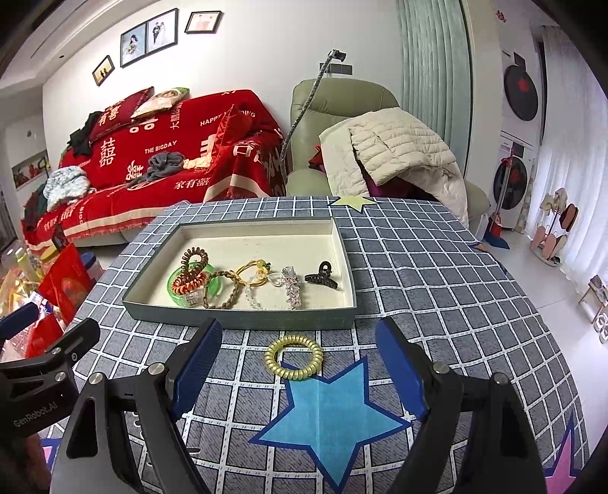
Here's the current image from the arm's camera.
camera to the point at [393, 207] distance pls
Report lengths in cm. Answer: 51.5
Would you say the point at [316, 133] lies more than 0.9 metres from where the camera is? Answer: Yes.
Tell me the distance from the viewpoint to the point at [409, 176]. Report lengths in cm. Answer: 72.1
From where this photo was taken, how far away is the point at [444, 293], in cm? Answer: 28.3
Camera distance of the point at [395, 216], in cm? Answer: 47.6
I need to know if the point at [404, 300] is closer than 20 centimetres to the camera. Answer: No.
